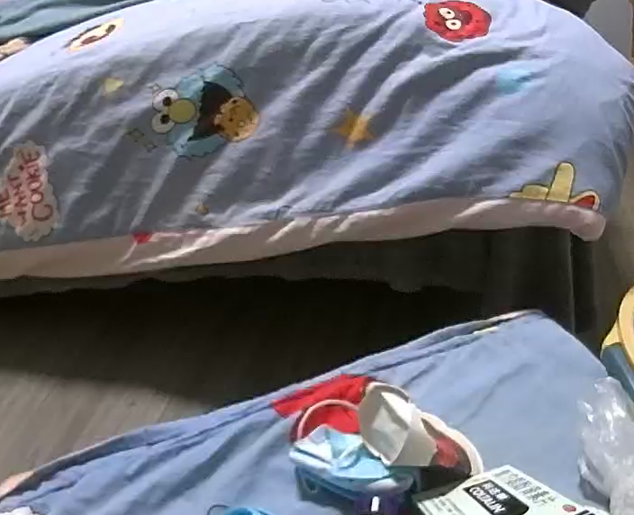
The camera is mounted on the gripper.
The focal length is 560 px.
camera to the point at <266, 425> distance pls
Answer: 0.396 meters
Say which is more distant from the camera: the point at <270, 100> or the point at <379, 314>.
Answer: The point at <379, 314>
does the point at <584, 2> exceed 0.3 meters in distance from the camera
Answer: Yep
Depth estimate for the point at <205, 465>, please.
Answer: 0.369 meters
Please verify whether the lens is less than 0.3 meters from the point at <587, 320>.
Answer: Nope
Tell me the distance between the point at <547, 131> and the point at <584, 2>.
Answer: 0.381 meters
